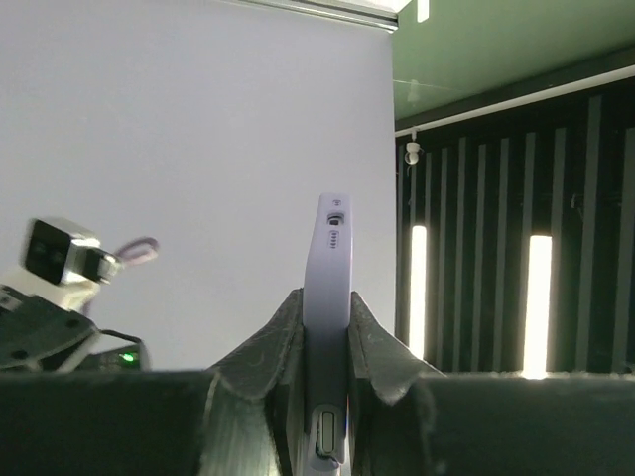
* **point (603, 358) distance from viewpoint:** 1.68 m
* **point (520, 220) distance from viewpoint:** 2.07 m
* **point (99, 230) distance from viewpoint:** 0.75 m
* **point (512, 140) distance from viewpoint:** 2.06 m
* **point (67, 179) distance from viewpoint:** 0.73 m
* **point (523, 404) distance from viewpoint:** 0.03 m
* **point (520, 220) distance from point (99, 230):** 1.91 m
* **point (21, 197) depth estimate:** 0.70 m
